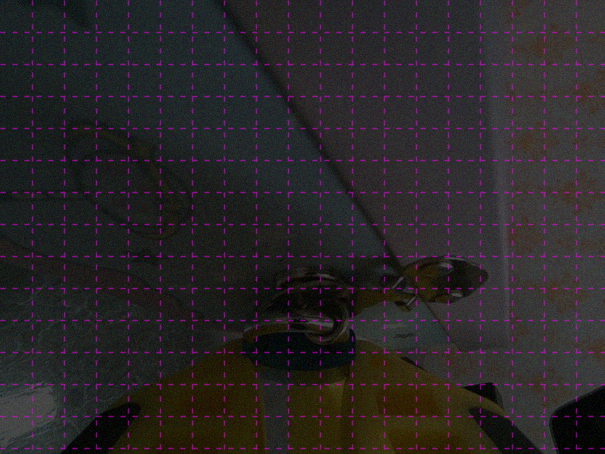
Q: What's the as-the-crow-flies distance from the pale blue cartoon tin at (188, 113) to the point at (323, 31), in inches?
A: 0.7 inches
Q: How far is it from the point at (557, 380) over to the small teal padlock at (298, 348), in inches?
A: 24.3 inches
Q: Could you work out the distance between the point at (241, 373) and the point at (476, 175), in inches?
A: 2.2 inches
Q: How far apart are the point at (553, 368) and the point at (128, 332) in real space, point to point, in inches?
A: 23.9 inches
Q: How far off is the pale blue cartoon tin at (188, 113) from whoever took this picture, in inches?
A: 1.7 inches
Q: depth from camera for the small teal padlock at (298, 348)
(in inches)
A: 3.1 inches
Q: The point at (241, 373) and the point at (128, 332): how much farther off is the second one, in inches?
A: 2.4 inches
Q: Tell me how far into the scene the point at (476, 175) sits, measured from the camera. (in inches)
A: 2.0 inches
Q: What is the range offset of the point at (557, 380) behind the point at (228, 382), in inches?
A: 18.0 inches
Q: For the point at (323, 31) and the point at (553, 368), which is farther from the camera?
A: the point at (553, 368)
